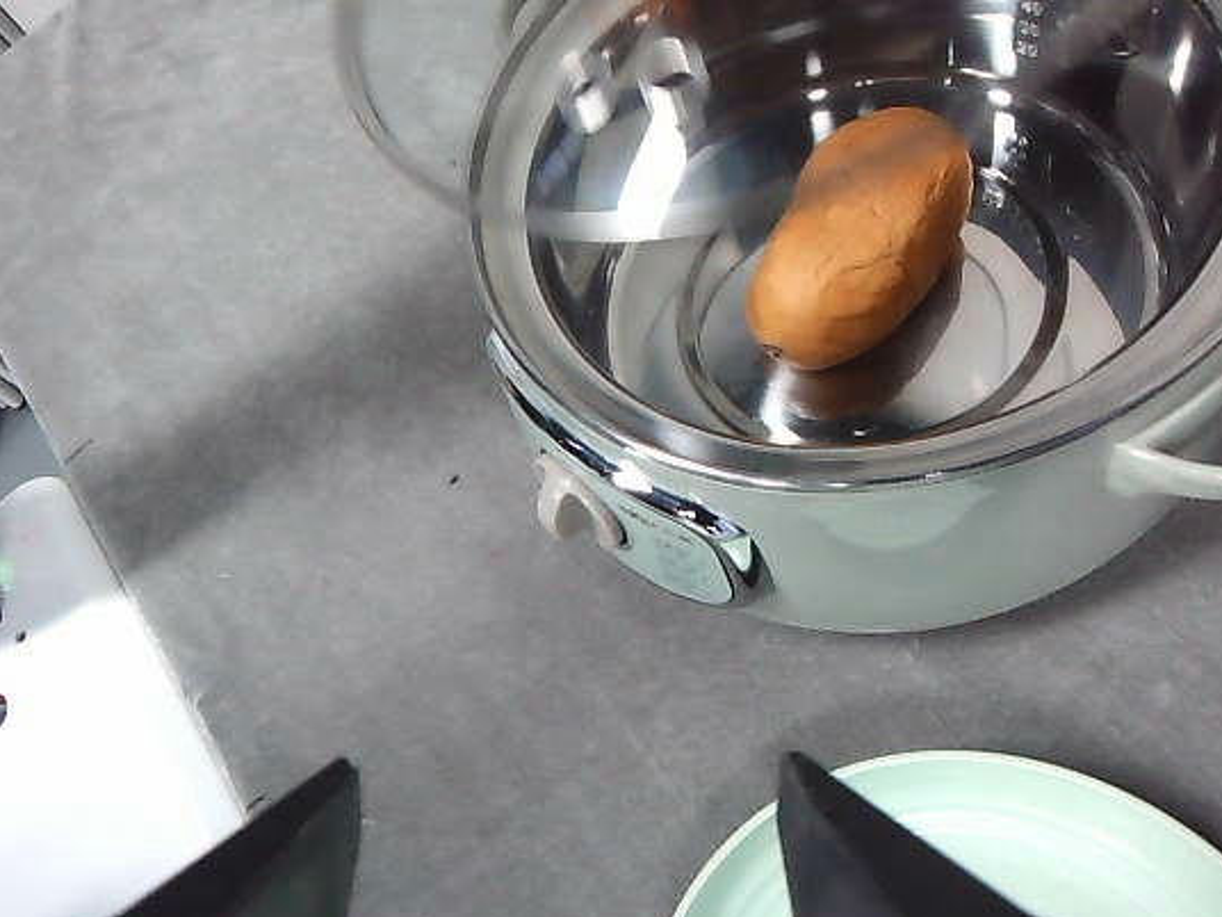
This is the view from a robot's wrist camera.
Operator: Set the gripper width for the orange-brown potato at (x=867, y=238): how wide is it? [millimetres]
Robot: Roughly 54 mm.
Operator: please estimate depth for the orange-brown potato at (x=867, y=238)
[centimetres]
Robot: I'd say 32.2 cm.
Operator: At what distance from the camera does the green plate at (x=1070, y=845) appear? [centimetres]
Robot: Approximately 32.4 cm.
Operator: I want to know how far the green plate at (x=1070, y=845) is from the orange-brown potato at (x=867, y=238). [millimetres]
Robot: Best guess: 200 mm.
